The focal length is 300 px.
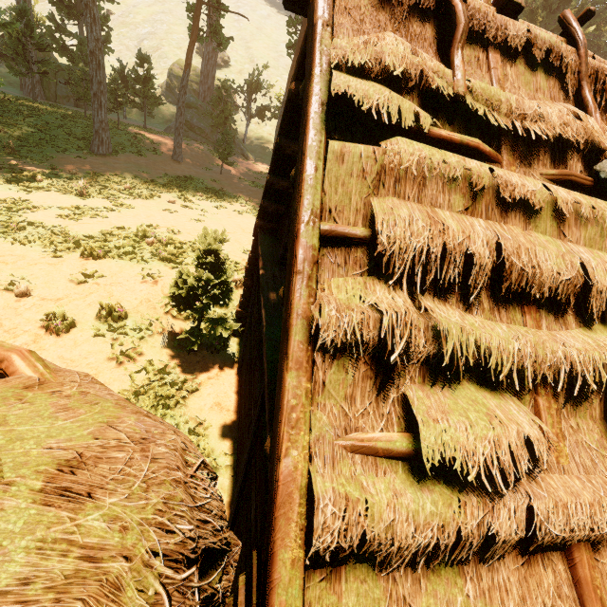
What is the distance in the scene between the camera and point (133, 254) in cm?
1042

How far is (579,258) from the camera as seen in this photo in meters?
2.78

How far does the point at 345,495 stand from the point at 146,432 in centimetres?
112

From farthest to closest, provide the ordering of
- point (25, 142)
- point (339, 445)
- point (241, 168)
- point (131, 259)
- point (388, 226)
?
1. point (241, 168)
2. point (25, 142)
3. point (131, 259)
4. point (388, 226)
5. point (339, 445)

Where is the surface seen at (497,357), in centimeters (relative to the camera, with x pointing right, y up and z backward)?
(147, -41, -230)

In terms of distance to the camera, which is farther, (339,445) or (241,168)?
(241,168)

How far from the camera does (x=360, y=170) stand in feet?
8.23

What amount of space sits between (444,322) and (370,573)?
1600mm

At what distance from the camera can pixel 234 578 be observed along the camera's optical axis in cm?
420

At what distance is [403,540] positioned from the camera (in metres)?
1.69

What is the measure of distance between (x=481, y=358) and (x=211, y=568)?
2249mm

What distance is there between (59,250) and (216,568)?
1142cm

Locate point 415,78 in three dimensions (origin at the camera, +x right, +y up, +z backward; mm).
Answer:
(1074, 2153, -2900)

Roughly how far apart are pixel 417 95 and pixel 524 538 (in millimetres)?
3786

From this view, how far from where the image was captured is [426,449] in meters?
1.82

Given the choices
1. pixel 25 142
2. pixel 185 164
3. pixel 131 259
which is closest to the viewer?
pixel 131 259

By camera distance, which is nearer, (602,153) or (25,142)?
(602,153)

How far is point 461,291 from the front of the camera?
101 inches

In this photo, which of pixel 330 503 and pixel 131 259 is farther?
pixel 131 259

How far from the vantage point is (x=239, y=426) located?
669 centimetres

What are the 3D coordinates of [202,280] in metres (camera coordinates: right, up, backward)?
(-2.47, 0.57, -7.43)

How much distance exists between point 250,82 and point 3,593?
43.6m

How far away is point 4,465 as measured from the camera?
3.43 feet
